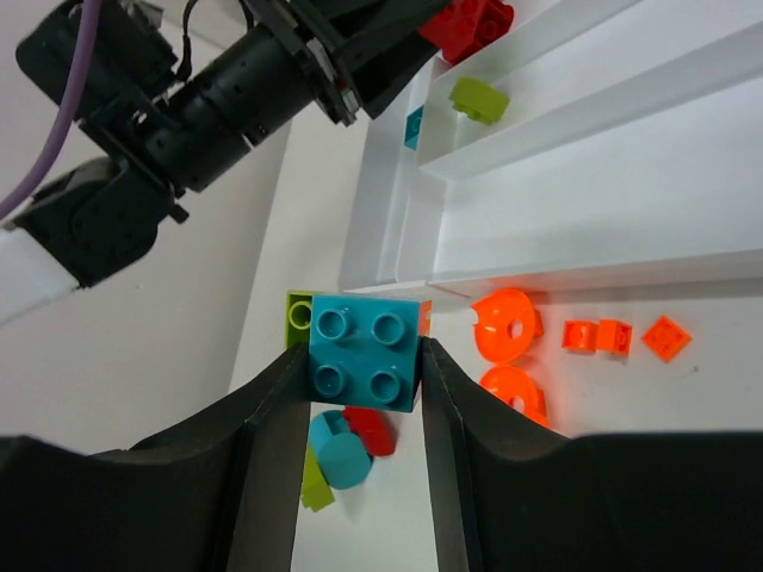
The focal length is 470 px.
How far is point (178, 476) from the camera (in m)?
0.051
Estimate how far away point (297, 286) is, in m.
0.633
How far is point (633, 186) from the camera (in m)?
0.254
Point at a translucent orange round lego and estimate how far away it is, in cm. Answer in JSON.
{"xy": [507, 327], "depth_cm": 29.6}
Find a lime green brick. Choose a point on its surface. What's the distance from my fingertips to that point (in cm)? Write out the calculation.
Where the fingertips would meet: pixel (367, 350), depth: about 14.9 cm
Lime green brick: pixel (478, 100), depth: about 34.5 cm
Forward = object depth - fingertip depth = 34.5 - 14.9 = 19.6 cm
Right of the fingertips: about 7.5 cm
Down from the fingertips: about -15.8 cm
Total distance = sqrt(forward^2 + right^2 + down^2) = sqrt(19.6^2 + 7.5^2 + (-15.8)^2) = 26.3 cm
